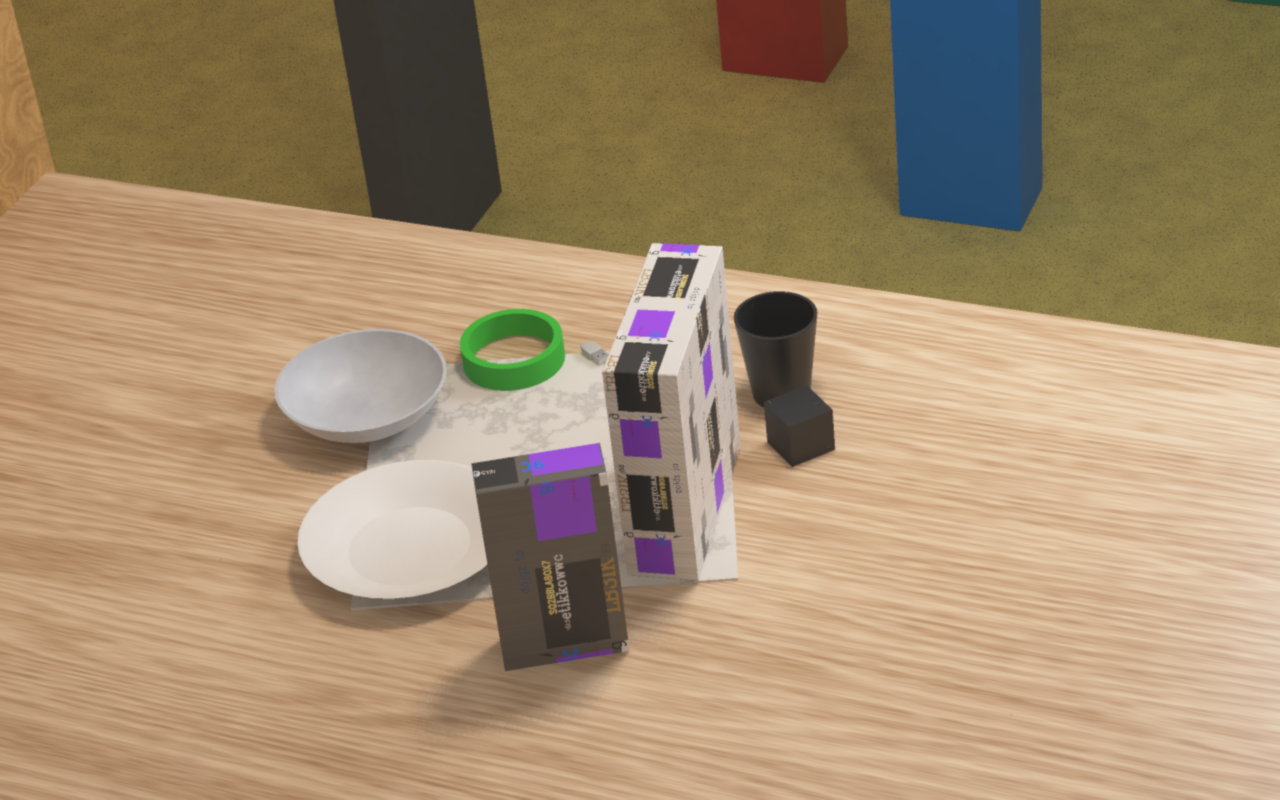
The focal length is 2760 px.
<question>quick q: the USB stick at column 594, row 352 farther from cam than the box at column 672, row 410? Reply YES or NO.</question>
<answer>YES</answer>
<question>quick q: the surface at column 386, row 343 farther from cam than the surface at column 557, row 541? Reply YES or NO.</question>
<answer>YES</answer>
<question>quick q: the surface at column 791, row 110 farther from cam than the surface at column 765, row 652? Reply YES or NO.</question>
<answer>YES</answer>
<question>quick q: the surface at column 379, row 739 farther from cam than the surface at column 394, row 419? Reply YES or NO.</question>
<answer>NO</answer>
